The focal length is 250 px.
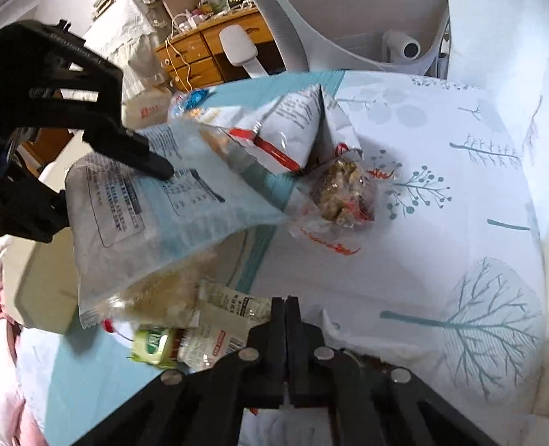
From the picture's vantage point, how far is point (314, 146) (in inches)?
6.54

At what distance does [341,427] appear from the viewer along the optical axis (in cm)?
4.4

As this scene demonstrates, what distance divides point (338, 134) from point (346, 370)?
140 mm

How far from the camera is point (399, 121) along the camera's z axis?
218 mm

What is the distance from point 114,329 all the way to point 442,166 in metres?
0.331

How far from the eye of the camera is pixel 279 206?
0.200m

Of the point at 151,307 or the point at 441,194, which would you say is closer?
the point at 151,307

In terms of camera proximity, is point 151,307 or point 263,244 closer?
point 151,307

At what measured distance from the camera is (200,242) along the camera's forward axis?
13.9 centimetres

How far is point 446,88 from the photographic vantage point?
0.232 metres

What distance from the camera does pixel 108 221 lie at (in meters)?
0.123

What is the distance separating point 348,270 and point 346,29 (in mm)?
440

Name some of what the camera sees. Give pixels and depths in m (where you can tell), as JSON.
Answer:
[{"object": "grey chair", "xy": [323, 13]}, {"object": "cream barcode packet", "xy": [225, 321], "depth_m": 0.139}, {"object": "red-trimmed white packet", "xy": [295, 122], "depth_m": 0.153}, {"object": "clear nut-cluster packet", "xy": [343, 191]}, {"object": "green packet", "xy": [152, 341], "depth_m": 0.144}, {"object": "bag", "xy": [185, 220], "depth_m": 0.139}]

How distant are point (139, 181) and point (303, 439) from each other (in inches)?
7.43

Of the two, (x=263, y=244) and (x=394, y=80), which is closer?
(x=263, y=244)

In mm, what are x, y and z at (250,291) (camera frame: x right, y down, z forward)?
(-17, 48, 168)

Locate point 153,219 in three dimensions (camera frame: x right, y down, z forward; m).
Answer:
(-0.070, -0.003, 0.133)

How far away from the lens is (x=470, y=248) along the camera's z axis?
0.440 feet
